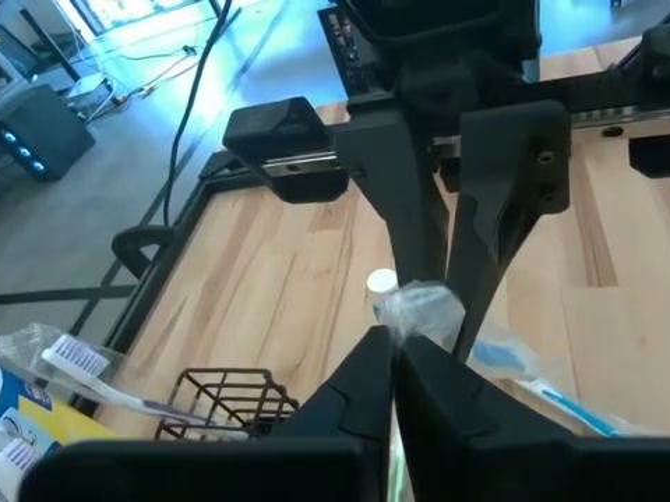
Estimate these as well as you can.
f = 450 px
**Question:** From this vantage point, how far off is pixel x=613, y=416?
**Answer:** about 11.5 inches

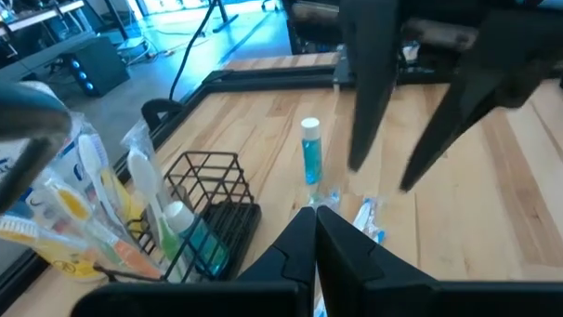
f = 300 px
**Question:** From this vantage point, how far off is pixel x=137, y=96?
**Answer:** about 116.7 inches

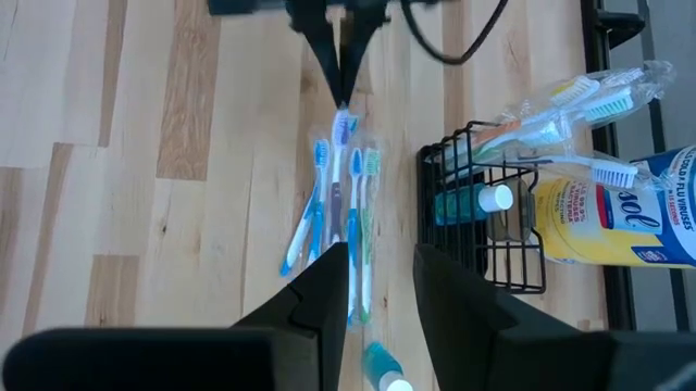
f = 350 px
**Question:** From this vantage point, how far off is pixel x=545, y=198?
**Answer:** about 15.9 inches

